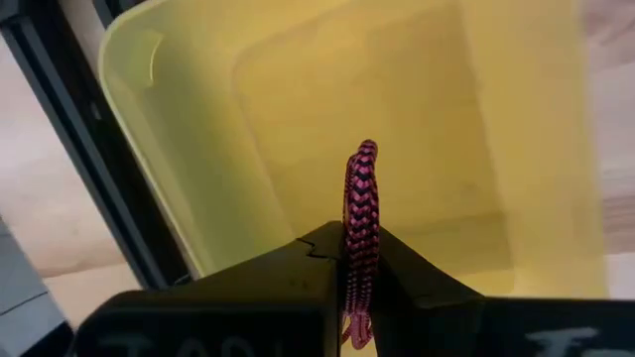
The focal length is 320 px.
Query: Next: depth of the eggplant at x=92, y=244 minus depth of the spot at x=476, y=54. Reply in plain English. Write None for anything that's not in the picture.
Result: None
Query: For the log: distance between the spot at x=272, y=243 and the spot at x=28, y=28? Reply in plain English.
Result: The estimated distance from the spot at x=28, y=28 to the spot at x=272, y=243 is 0.163 metres.
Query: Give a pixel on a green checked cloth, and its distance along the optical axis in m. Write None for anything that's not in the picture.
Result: None
